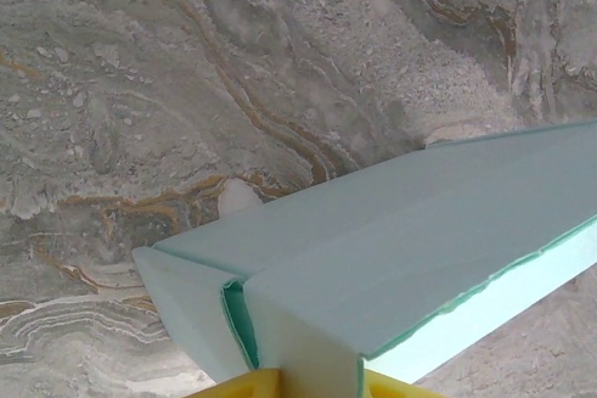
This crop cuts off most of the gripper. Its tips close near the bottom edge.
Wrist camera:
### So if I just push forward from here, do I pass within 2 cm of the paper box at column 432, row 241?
nope

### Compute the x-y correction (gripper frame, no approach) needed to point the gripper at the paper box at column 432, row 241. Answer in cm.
right 2.7 cm, up 2.0 cm

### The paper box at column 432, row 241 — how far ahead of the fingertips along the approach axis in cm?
roughly 2.6 cm

